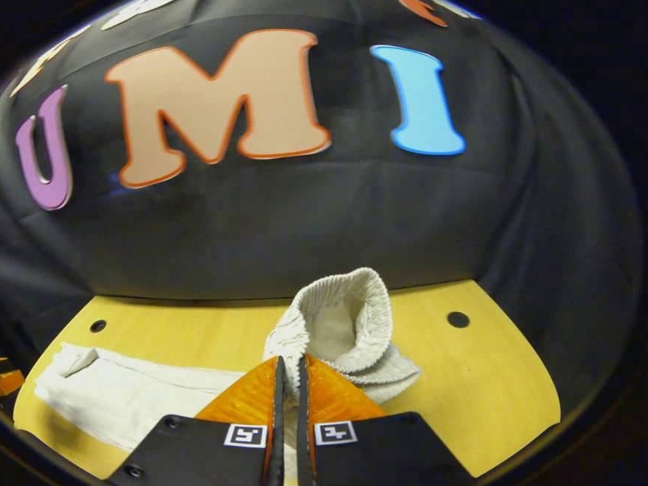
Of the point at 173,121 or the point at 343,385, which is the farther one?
the point at 173,121

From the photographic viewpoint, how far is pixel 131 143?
29.5 cm

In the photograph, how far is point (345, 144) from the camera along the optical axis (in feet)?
1.279

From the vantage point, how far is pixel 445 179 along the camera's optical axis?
0.438 metres

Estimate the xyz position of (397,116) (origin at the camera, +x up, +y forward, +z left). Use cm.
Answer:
(27.6, 38.5, -15.0)

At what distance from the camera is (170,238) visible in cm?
40.1

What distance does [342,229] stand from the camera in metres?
0.448

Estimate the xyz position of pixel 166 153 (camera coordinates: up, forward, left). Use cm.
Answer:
(18.9, 32.7, 27.1)

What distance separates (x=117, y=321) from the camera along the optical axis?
39.5 cm

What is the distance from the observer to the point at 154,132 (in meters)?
0.301

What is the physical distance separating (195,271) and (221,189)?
20.7 cm

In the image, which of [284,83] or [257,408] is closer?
[257,408]

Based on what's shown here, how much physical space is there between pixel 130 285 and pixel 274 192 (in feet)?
1.451

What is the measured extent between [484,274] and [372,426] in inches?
27.09

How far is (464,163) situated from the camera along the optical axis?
17.12 inches

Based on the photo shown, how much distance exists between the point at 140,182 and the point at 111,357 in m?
0.395

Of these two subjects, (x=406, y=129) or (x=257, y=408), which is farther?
(x=406, y=129)
